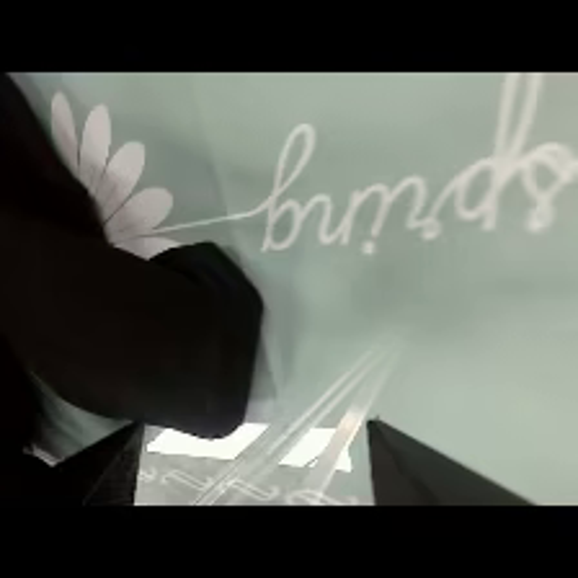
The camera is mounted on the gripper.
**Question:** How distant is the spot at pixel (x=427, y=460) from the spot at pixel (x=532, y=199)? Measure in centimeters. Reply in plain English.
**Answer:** The distance from the spot at pixel (x=532, y=199) to the spot at pixel (x=427, y=460) is 7.7 centimeters.

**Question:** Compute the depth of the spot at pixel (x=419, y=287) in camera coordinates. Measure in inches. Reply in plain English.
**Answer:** In this image, the depth of the spot at pixel (x=419, y=287) is roughly 7.4 inches.

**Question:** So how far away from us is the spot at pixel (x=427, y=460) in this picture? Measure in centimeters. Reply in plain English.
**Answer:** Along the camera's viewing axis, the spot at pixel (x=427, y=460) is 15.8 centimeters out.

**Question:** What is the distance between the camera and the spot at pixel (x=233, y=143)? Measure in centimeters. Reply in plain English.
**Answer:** In this image, the depth of the spot at pixel (x=233, y=143) is roughly 20.7 centimeters.

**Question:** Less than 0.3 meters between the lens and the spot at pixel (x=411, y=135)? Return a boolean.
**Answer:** true

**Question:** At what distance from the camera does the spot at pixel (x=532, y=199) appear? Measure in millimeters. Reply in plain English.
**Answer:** The camera sees the spot at pixel (x=532, y=199) at a depth of 162 millimeters.

